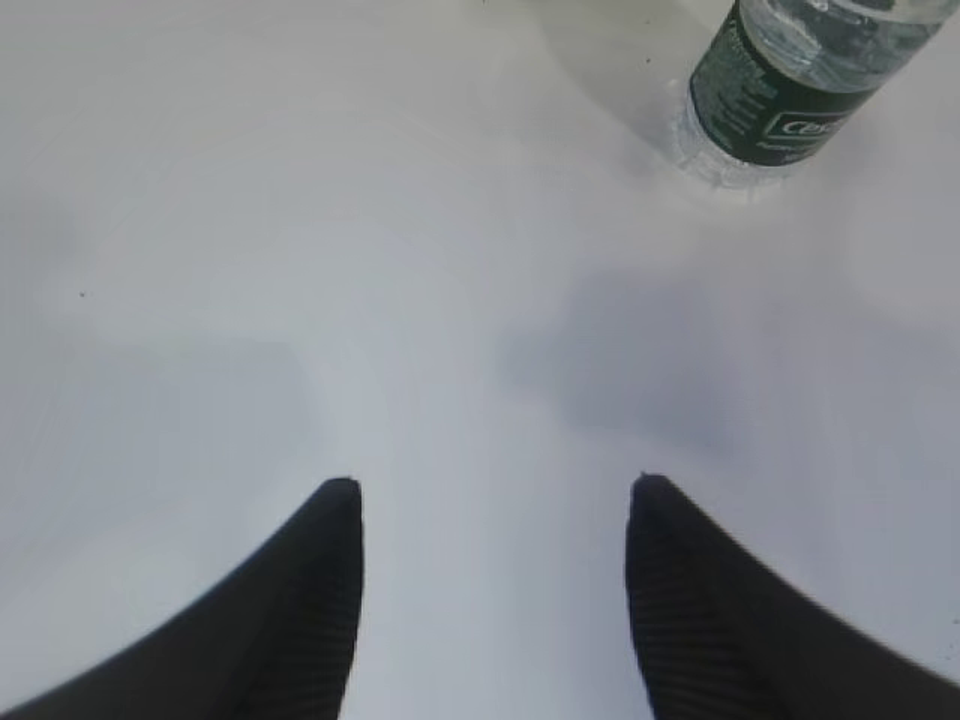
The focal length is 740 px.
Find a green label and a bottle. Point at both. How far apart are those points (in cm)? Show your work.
Green label: pixel (768, 119), depth ≈ 26.7 cm
Bottle: pixel (788, 66), depth ≈ 24.3 cm
Offset in the image plane ≈ 1.1 cm
Depth offset = 26.7 − 24.3 = 2.4 cm
Total distance = √(offset in the image plane² + depth offset²) = √(1.1² + 2.4²) = 2.6 cm
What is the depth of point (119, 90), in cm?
32.3
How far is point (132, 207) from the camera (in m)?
0.31
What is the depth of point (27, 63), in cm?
32.4
